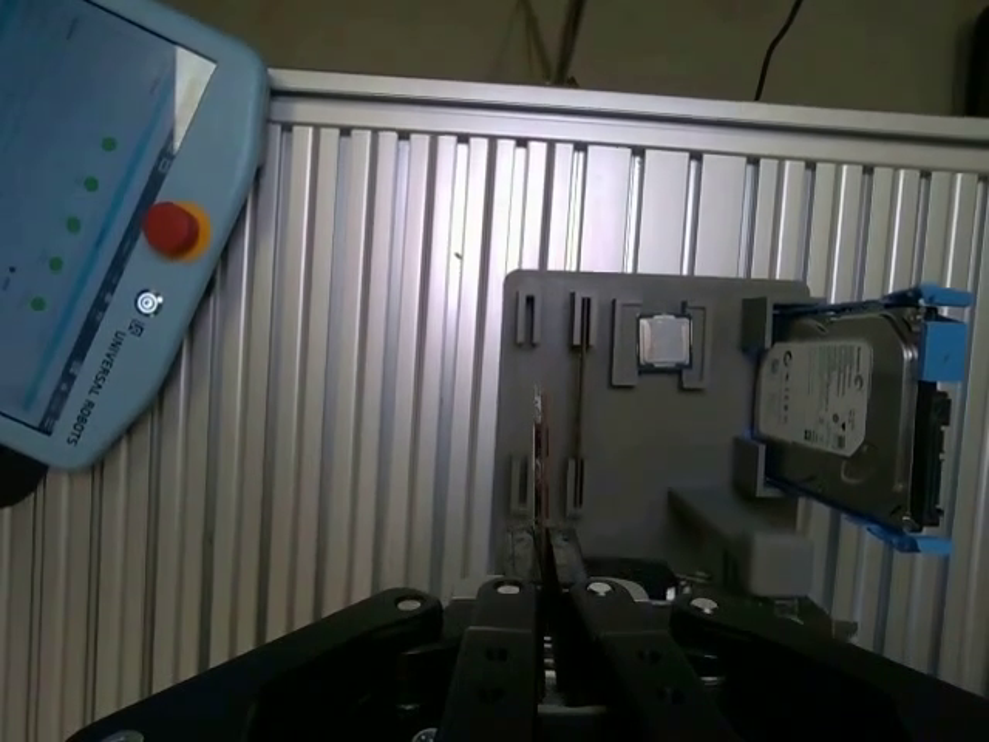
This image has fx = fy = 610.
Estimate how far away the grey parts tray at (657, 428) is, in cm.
41.0
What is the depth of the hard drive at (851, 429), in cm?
30.5
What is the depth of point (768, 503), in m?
0.415
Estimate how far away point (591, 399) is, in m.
0.409
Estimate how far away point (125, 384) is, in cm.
38.4
